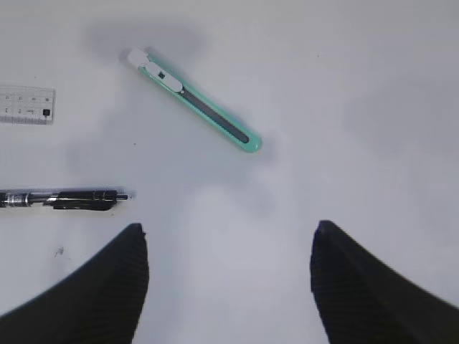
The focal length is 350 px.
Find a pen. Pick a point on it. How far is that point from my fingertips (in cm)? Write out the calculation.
Where the fingertips would meet: pixel (227, 232), depth ≈ 12.1 cm
Pen: pixel (88, 200), depth ≈ 27.5 cm
Forward = object depth - fingertip depth = 27.5 - 12.1 = 15.4 cm
Right of the fingertips ≈ -10.9 cm
Down from the fingertips ≈ 0.7 cm
Total distance = √(forward² + right² + down²) = √(15.4² + (-10.9)² + 0.7²) = 18.9 cm
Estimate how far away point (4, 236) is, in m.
0.280
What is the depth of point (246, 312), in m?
0.282
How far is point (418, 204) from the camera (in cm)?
29.4
